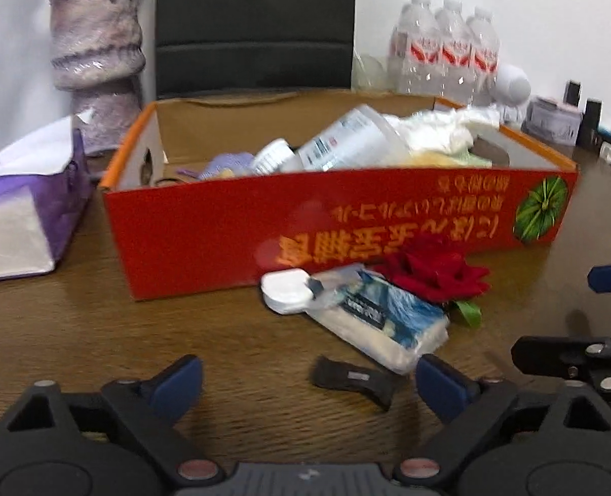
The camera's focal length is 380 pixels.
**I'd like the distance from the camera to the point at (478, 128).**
11.1 in

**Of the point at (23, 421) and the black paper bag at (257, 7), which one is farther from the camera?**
the black paper bag at (257, 7)

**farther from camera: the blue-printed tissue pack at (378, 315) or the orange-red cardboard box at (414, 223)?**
the orange-red cardboard box

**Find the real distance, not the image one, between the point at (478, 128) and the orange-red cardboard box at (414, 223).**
5.2 in

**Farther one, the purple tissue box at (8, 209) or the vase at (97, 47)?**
the vase

